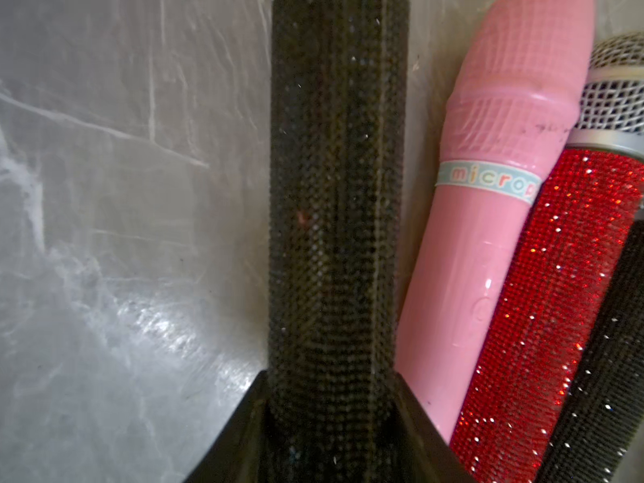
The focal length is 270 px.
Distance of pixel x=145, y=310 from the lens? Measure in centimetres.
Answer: 11 centimetres.
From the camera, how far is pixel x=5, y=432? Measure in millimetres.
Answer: 103 millimetres.
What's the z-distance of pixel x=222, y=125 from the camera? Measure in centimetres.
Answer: 11 centimetres.
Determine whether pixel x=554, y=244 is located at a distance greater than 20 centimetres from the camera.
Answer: Nope.
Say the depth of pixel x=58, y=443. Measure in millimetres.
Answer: 107 millimetres.
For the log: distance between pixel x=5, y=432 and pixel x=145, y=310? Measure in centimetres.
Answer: 6 centimetres.
